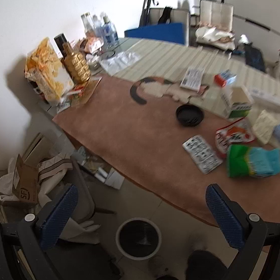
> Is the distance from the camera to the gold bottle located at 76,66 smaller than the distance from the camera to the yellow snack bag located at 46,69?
No
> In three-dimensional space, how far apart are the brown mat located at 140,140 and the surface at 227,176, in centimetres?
Best guess: 27.5 centimetres.
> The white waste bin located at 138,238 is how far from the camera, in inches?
Approximately 34.4 inches.
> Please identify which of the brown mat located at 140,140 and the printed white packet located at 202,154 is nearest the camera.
The printed white packet is closest.
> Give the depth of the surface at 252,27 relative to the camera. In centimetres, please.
About 132.6 centimetres from the camera.
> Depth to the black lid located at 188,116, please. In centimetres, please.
Roughly 47.3 centimetres.
